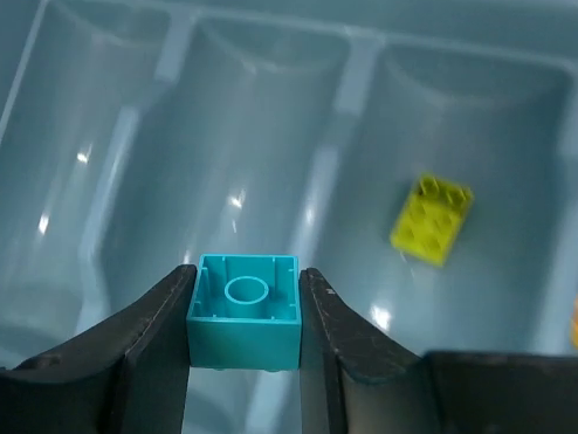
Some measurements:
Looking at the spot at pixel <563, 31> and the spot at pixel <214, 138>, the camera sits closer to the spot at pixel <563, 31>.
The camera's distance to the spot at pixel <210, 41> comes out to 307 mm.
The picture puts the spot at pixel <64, 253> at a depth of 314 mm.
The distance of the spot at pixel <563, 31> from the spot at pixel <210, 41> is about 204 mm.
The picture puts the spot at pixel <157, 404> at a depth of 95 mm.
Straight-line distance, the spot at pixel <262, 381> to the spot at pixel <214, 138>: 163 mm.
The depth at the spot at pixel <455, 53> is 264 mm.
The spot at pixel <262, 381> lies at roughly 251 mm from the camera.
